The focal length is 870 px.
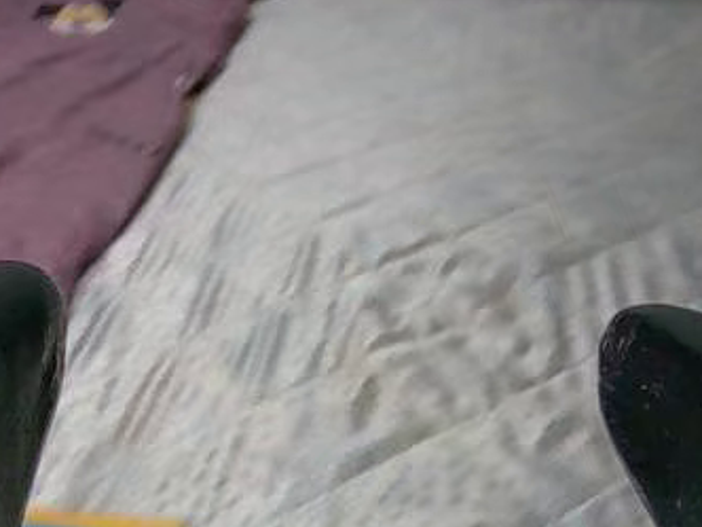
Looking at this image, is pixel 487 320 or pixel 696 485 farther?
pixel 487 320

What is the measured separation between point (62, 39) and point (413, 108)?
499 millimetres

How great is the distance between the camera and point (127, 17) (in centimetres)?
121.1

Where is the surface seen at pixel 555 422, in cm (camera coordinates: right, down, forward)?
(13.9, 11.0, 60.2)

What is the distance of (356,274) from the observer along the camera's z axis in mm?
745

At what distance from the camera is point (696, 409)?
8.5cm

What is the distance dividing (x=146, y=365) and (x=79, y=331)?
0.248 ft

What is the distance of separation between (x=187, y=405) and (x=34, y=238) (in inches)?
9.36

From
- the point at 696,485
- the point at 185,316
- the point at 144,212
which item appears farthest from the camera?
the point at 144,212

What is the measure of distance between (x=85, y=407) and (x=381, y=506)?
226mm

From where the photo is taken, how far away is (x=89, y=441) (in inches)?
22.67

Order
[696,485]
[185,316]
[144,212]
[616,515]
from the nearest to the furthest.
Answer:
1. [696,485]
2. [616,515]
3. [185,316]
4. [144,212]

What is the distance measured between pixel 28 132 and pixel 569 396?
630 millimetres

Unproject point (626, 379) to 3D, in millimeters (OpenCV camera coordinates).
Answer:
(31, 13, 100)

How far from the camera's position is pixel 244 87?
3.566ft

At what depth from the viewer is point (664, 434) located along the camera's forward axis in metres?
0.091

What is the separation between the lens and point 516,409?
613mm

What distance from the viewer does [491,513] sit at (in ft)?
1.754

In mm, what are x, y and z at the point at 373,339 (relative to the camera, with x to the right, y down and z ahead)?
(16, 60, 671)

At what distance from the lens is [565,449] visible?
58.1 centimetres

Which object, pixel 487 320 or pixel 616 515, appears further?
pixel 487 320

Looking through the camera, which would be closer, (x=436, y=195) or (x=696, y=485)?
(x=696, y=485)

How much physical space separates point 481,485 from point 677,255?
34.4 centimetres
